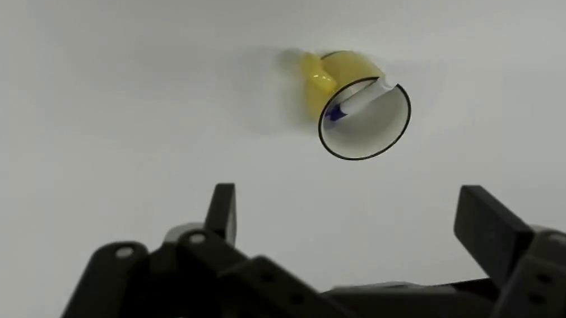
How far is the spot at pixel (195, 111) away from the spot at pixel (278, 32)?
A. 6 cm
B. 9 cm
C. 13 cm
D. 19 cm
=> C
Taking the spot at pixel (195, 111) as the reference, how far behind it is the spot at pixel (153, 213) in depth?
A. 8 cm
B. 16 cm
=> A
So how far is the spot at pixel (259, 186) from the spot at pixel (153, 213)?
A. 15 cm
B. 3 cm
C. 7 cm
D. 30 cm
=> A
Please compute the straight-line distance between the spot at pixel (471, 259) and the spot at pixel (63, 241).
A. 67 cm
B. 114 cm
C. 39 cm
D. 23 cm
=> A
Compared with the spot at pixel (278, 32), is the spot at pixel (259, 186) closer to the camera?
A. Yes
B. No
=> B
